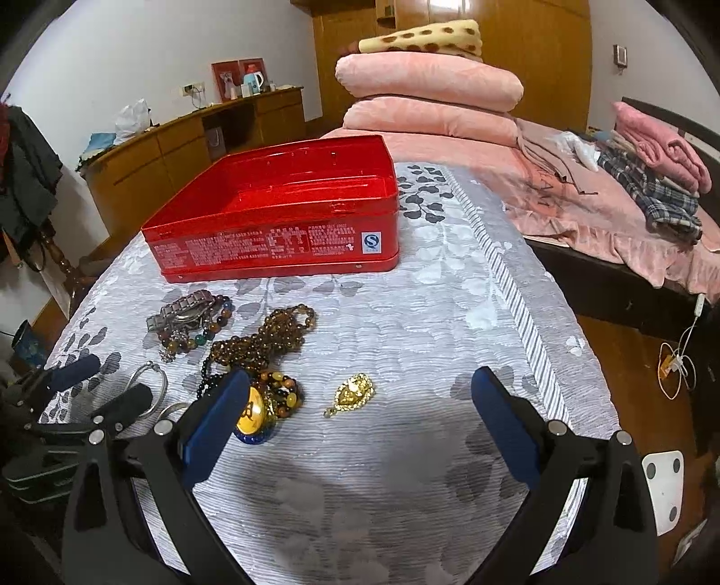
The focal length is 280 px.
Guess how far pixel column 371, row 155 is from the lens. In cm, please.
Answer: 36 cm.
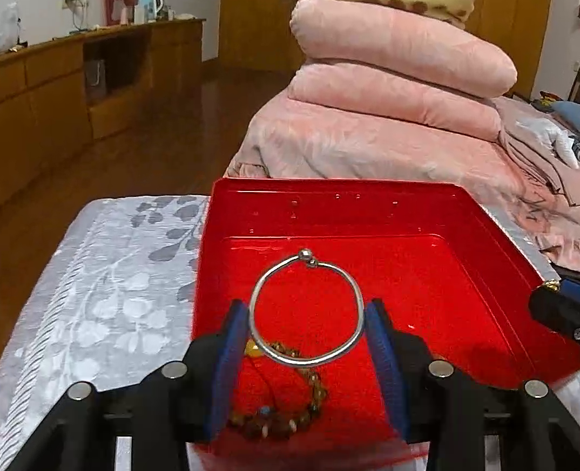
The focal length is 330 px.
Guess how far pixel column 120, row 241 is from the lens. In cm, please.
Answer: 30 cm.
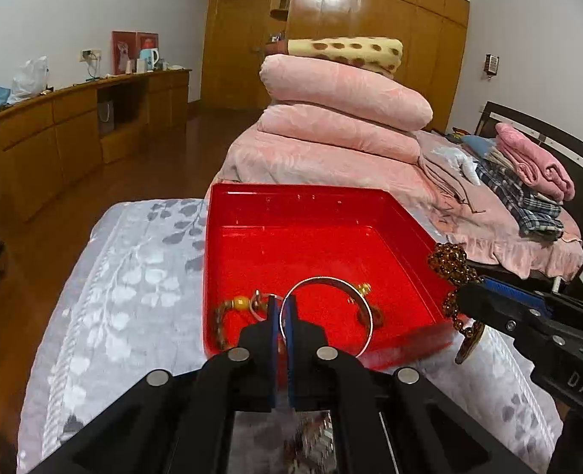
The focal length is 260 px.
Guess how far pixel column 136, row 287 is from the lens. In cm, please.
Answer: 24 cm.
